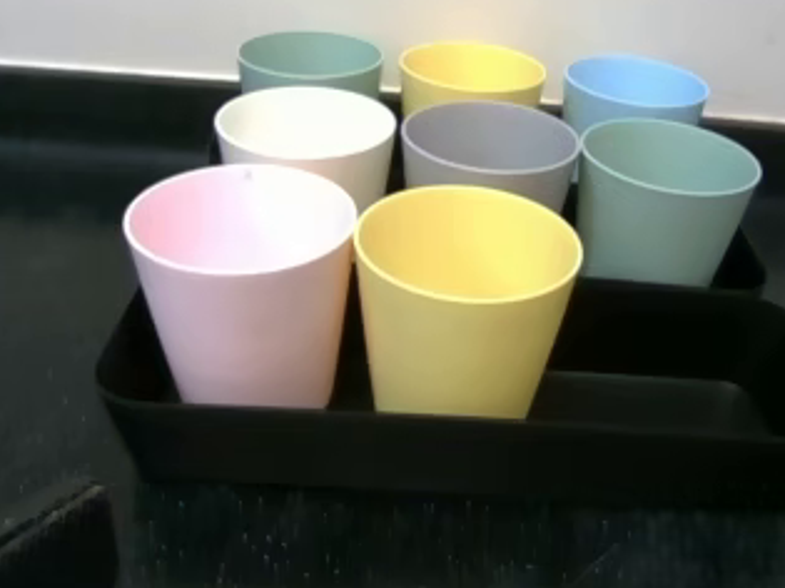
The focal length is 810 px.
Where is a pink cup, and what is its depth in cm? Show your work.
Location: (242, 280)
Endpoints: (140, 280), (347, 290)
Apparent size = sqrt((347 - 140)^2 + (290 - 280)^2) = 207 px
True size: about 6.5 cm
Distance from the camera = focal length * true size / apparent size = 810 * 6.5 / 207 = 25.4 cm
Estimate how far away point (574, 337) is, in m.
0.339
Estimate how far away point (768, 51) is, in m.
0.470
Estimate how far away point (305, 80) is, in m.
0.384
